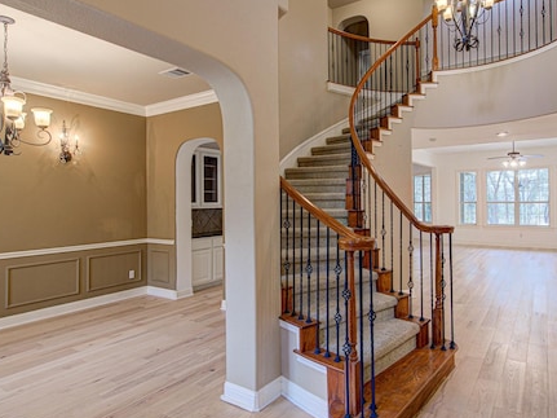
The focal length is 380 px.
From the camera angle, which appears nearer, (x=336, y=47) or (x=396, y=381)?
(x=396, y=381)

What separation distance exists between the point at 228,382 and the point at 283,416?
18.1 inches

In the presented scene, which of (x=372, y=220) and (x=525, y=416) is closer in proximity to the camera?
(x=525, y=416)

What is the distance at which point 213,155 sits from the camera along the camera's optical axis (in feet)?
21.4

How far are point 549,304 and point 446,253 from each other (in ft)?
15.6

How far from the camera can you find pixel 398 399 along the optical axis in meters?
2.40

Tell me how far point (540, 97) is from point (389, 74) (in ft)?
9.16

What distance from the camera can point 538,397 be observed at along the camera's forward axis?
2712 mm

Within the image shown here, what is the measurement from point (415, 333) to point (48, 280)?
4.30m

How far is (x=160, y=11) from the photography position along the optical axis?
74.6 inches

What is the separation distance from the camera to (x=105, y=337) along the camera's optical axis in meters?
3.98

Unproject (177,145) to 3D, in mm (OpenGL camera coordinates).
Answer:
(-1469, 921, -5432)

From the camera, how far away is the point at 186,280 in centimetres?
560

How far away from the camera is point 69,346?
147 inches

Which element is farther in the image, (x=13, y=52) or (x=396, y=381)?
(x=13, y=52)

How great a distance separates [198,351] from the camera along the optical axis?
141 inches

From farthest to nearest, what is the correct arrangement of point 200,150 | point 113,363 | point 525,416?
point 200,150, point 113,363, point 525,416

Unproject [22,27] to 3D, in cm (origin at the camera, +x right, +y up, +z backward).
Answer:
(-215, 152, -310)

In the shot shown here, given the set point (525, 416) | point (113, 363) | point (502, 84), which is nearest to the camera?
point (525, 416)

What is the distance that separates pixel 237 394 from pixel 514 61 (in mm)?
5035

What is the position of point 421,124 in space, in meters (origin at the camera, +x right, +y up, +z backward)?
(2.05, 1.21, -5.43)

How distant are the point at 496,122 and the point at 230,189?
408 cm

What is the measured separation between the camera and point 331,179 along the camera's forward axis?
447 centimetres
